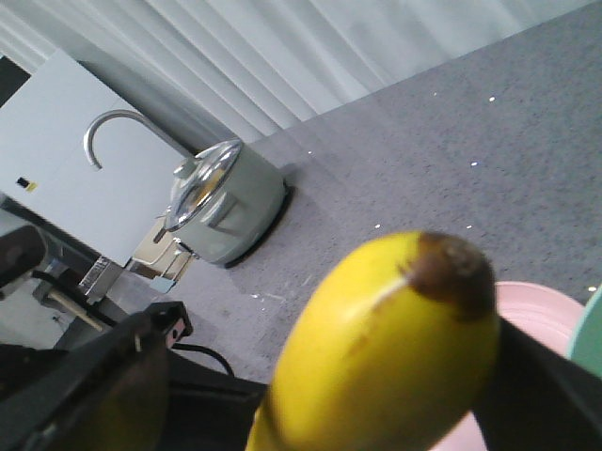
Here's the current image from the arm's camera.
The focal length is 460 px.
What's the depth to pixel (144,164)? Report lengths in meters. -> 1.884 meters.
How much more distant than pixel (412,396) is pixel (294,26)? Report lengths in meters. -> 0.833 meters.
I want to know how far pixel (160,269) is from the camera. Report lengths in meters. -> 1.348 meters.
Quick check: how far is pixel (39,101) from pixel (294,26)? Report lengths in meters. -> 1.258 meters.
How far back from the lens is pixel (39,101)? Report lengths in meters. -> 1.732 meters.
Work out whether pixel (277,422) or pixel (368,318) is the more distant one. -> Pixel (277,422).
